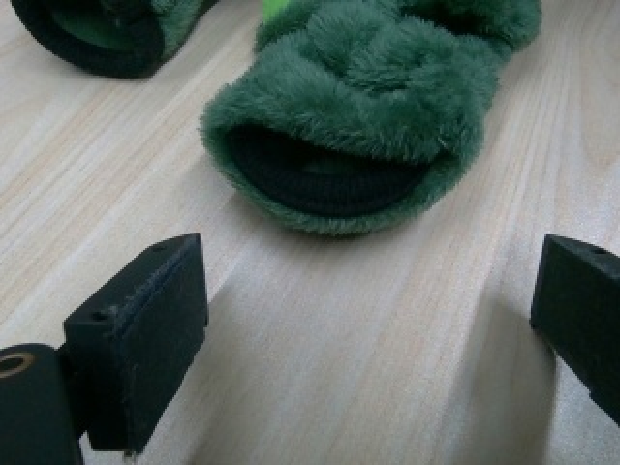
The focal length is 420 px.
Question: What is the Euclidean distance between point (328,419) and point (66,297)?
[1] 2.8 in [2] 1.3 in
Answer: 1

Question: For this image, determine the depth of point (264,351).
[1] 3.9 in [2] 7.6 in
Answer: 1

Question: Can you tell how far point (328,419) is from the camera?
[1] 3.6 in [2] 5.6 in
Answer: 1

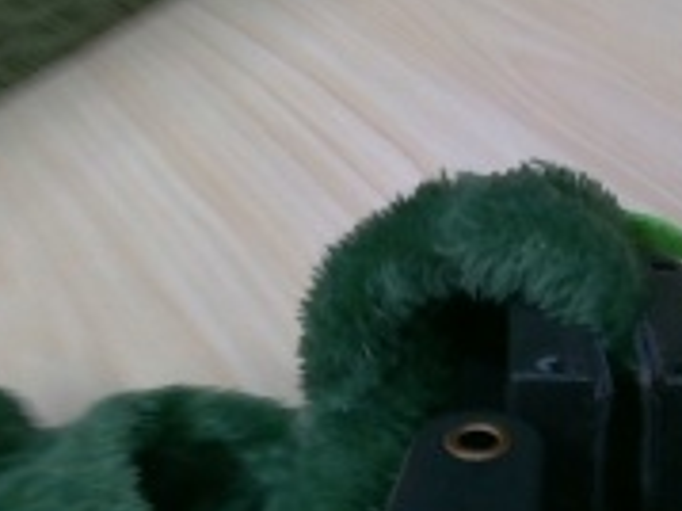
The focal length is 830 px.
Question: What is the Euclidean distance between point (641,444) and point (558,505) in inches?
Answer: 0.4 in

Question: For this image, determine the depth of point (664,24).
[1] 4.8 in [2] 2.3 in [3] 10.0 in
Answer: 3

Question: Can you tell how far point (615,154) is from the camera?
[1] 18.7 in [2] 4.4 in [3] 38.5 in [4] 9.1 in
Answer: 4

